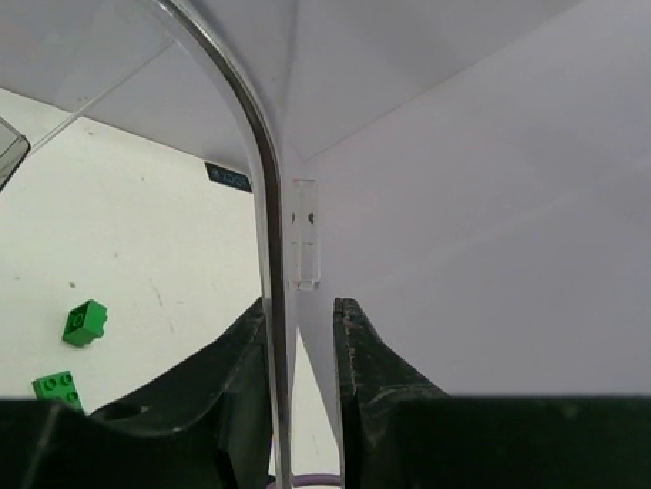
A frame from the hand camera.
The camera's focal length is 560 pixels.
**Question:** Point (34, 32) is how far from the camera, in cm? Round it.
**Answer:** The camera is 52 centimeters from point (34, 32).

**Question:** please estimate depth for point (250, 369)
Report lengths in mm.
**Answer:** That's 95 millimeters.

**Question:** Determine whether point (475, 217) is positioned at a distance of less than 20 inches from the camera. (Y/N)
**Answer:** N

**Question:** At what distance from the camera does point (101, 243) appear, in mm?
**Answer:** I'd estimate 598 millimeters.

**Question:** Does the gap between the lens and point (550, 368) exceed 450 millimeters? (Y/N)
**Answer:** Y

